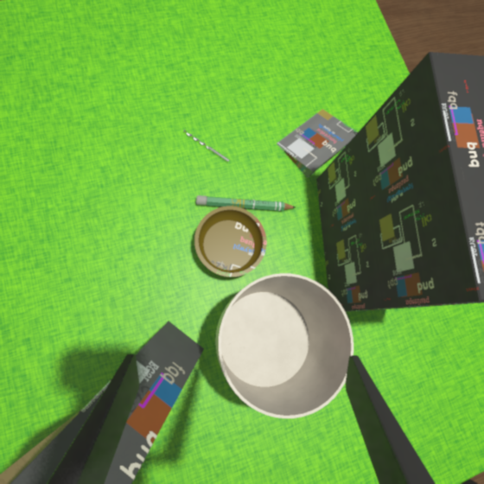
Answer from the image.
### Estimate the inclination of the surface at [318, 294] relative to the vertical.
Approx. 1°.

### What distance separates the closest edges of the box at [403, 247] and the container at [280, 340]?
Approx. 0.9 in.

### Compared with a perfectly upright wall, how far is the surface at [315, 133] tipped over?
Approx. 72°.

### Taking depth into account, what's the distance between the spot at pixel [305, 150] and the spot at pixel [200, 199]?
Approx. 5.5 in.

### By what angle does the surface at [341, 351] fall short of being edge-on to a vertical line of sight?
Approx. 1°.

